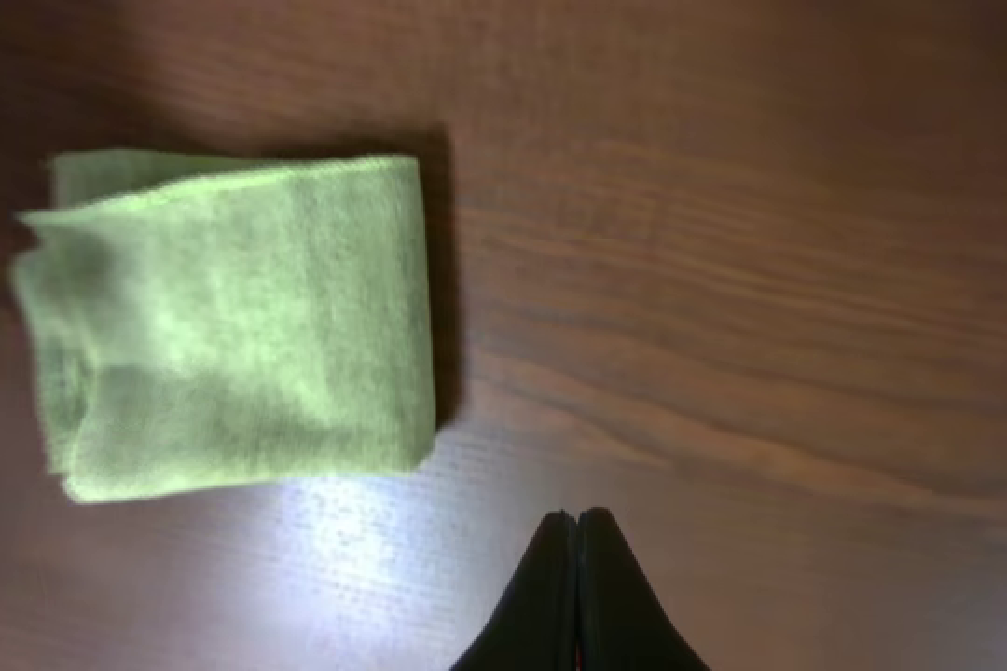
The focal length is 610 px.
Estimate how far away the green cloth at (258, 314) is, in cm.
24.2
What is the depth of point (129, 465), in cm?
21.7
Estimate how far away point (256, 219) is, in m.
0.218
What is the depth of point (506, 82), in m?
0.240
